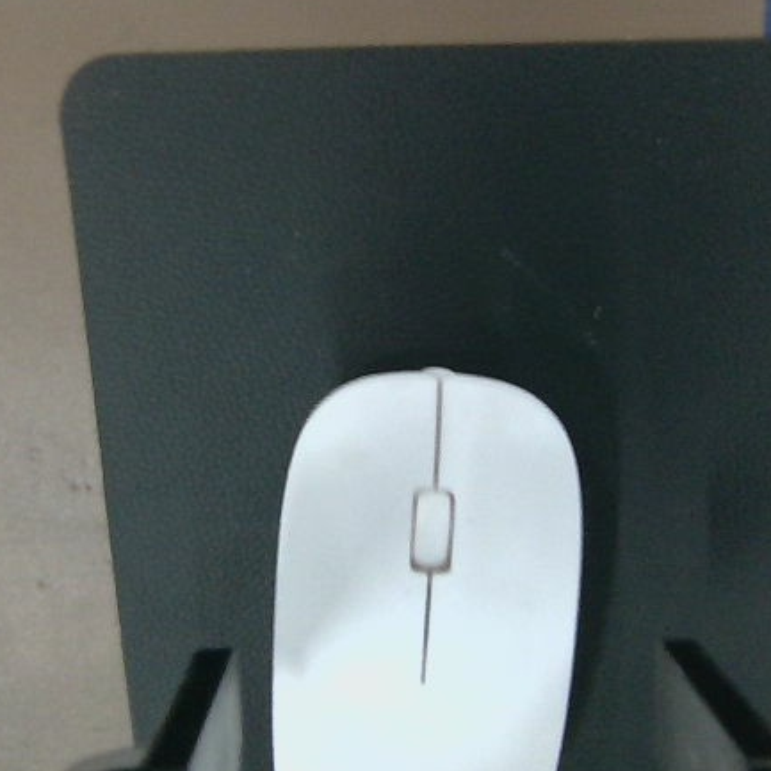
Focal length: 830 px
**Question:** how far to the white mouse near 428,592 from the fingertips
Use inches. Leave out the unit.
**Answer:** 0.7

